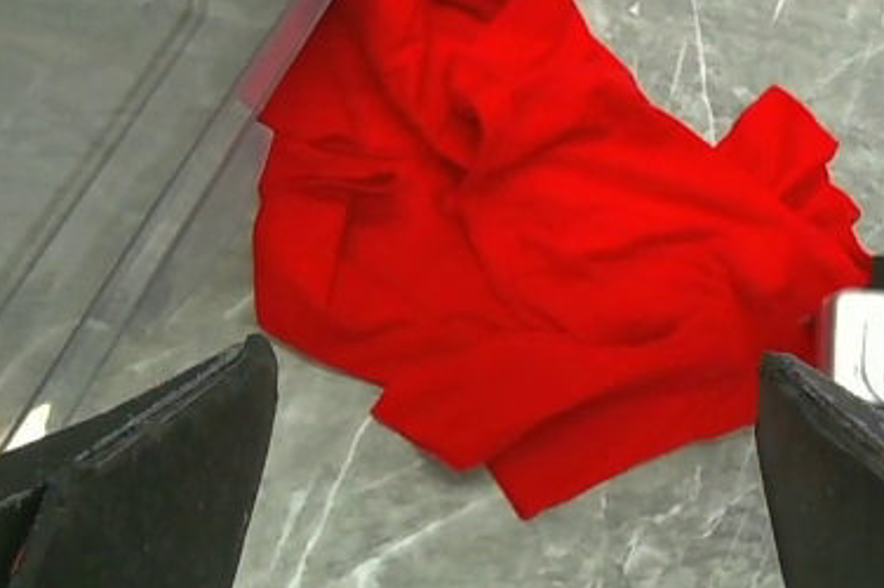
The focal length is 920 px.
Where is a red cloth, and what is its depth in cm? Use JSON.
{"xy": [560, 276], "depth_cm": 45.4}
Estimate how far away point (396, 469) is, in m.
0.42
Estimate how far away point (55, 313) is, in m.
0.39
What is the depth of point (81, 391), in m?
0.38
